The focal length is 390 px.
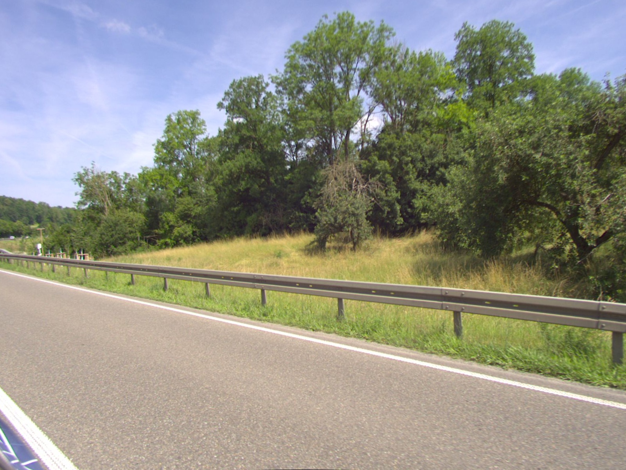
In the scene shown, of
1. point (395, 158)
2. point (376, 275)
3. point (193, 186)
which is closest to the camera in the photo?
point (376, 275)

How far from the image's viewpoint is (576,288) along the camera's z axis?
11.6 m

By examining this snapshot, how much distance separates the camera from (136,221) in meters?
67.0

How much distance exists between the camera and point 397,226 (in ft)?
111

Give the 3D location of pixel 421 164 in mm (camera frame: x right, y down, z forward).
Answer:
(9380, -5905, 33717)

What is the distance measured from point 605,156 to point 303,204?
95.9ft

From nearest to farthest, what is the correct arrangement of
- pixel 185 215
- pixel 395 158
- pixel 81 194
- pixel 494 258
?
1. pixel 494 258
2. pixel 395 158
3. pixel 185 215
4. pixel 81 194

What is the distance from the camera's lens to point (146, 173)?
60632mm

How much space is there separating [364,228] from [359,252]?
2.98m

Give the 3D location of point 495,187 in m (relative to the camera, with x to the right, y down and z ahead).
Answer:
(7.28, -1.86, 15.68)

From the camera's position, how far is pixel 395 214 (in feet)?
105

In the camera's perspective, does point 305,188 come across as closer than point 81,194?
Yes

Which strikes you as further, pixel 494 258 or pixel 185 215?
pixel 185 215

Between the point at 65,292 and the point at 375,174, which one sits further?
the point at 375,174

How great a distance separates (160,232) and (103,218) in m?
21.1

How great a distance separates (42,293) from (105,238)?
5704 centimetres

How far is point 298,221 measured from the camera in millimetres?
42608

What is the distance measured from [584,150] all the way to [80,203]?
251ft

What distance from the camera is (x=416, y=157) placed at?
3248cm

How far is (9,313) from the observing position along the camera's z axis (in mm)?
8323

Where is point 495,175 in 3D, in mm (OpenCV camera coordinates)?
(6366, -2019, 13687)

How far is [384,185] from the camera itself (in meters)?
31.7

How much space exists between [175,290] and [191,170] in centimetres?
5631
